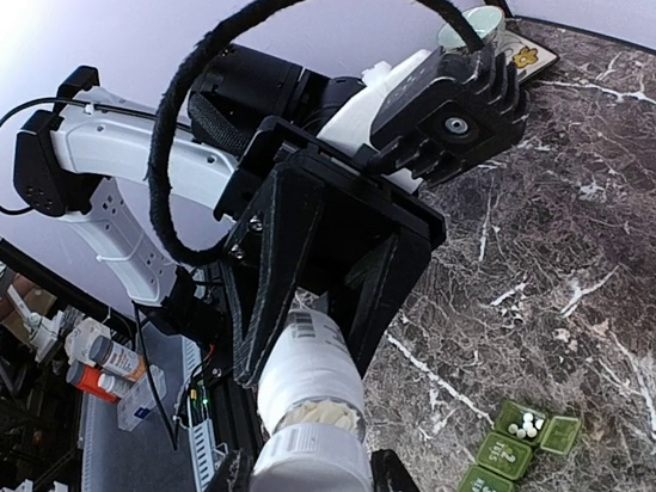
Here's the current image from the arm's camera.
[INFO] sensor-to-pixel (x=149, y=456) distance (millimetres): 544
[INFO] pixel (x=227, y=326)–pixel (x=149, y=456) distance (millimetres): 252
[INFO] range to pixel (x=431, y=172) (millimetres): 147
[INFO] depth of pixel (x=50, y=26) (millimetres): 476
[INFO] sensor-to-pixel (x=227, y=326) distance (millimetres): 602
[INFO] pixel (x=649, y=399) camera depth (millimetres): 231
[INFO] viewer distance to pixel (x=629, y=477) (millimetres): 210
